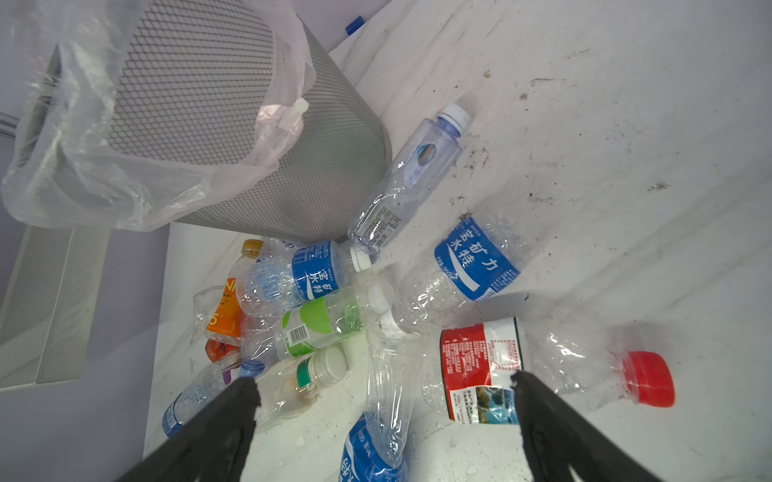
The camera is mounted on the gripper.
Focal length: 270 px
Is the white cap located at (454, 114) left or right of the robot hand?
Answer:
Easy: right.
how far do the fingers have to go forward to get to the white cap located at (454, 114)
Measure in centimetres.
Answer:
24.9 centimetres or so.
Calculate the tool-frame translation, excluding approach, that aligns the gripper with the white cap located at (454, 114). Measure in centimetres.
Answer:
To center the white cap located at (454, 114) on the tool axis, the gripper moves 8.1 centimetres to the right and 6.3 centimetres up.
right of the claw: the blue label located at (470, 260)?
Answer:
Yes.
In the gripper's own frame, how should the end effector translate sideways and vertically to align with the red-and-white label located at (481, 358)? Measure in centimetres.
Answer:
Move 8.5 centimetres to the right and 10.1 centimetres down.
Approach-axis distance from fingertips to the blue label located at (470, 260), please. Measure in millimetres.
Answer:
132 millimetres forward.
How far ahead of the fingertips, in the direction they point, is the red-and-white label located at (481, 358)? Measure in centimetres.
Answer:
Around 9.4 centimetres forward.
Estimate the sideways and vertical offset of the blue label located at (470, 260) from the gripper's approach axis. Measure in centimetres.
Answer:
The sideways and vertical offset from the gripper's axis to the blue label located at (470, 260) is 7.7 centimetres to the right and 3.4 centimetres down.
